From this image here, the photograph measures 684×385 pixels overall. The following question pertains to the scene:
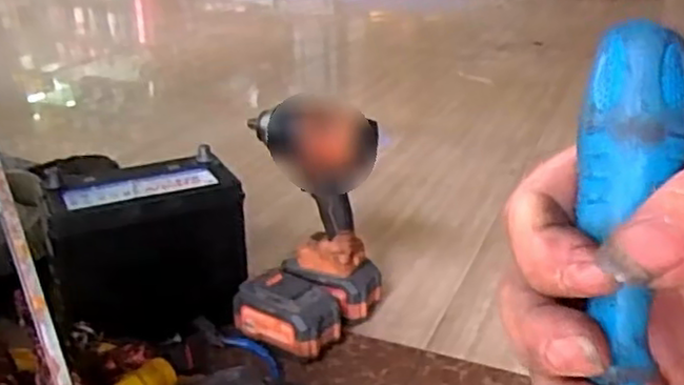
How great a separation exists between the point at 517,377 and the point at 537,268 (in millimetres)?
729

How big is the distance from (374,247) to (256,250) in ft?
0.638

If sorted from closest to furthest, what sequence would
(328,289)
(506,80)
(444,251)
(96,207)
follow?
(96,207) → (328,289) → (444,251) → (506,80)

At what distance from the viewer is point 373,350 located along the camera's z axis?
3.061ft

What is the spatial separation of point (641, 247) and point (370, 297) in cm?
84.6

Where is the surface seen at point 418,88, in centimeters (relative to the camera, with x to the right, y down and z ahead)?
(22.0, -29.9, 209.3)

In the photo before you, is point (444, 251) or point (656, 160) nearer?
point (656, 160)

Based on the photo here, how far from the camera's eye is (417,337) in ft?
3.143

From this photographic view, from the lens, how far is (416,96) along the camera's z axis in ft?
6.633

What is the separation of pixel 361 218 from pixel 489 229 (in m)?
0.222

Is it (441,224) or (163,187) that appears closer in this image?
(163,187)

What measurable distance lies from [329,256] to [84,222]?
30.9 cm

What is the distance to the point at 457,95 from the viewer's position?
2062 millimetres

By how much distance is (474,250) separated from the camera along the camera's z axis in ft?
3.871

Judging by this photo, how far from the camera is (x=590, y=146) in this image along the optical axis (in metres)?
0.197

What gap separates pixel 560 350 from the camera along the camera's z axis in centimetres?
18.8

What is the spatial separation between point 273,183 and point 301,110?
41.2cm

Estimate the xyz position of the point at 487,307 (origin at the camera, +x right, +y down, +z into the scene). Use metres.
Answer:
(0.205, 0.162, 1.021)

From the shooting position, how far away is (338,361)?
0.908 metres

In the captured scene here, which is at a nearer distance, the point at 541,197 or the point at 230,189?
the point at 541,197

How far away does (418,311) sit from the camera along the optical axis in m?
1.017

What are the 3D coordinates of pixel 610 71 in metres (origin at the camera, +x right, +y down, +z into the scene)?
(0.072, -0.033, 0.195)

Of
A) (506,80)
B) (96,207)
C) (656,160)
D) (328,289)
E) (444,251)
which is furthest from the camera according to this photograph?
(506,80)
